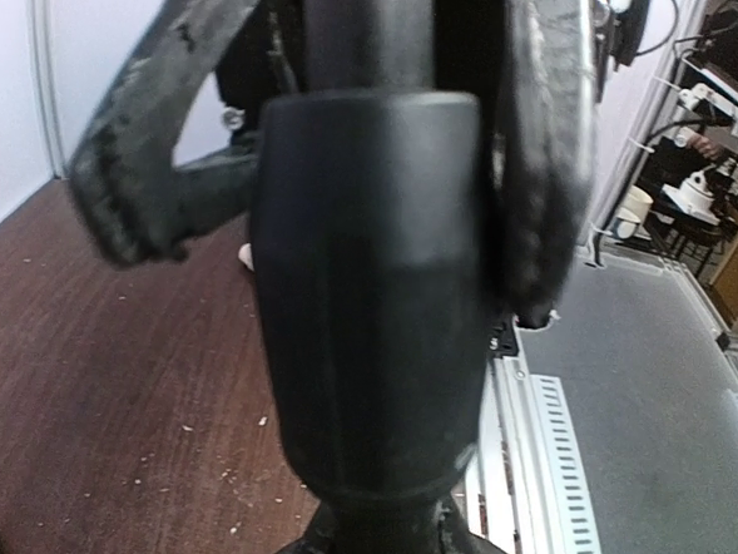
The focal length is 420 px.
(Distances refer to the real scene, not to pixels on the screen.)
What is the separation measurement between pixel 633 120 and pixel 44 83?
100.3 centimetres

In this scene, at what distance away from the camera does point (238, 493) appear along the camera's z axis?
0.297m

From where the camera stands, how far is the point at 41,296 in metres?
0.410

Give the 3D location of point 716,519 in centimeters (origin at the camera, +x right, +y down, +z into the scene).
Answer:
(38.3, 26.6, 30.1)

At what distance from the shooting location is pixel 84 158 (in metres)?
0.040

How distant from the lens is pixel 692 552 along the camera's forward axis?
0.274m

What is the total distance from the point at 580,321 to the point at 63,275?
2.269 ft

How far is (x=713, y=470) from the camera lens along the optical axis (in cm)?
35.2

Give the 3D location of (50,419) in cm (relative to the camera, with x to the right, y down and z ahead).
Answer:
(-29.8, 12.8, 30.1)

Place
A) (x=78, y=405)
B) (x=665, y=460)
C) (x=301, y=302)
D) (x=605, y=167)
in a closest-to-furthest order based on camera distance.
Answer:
1. (x=301, y=302)
2. (x=78, y=405)
3. (x=665, y=460)
4. (x=605, y=167)

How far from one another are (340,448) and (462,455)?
0.056ft

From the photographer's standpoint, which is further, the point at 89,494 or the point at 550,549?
the point at 550,549

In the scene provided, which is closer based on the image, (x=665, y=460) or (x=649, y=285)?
(x=665, y=460)

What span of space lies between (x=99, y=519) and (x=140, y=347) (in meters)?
0.183

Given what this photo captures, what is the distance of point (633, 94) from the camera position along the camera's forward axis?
1.746 ft

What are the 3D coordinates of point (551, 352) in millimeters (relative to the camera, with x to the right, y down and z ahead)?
(223, 91, 475)

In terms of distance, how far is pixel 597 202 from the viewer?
2.156 ft

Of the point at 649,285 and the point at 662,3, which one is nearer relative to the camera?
the point at 662,3

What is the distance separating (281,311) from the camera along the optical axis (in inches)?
1.89

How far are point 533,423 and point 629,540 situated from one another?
161 millimetres

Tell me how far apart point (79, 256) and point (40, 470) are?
1.000ft

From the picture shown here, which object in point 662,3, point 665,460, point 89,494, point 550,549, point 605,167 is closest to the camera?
point 89,494

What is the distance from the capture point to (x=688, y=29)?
440mm
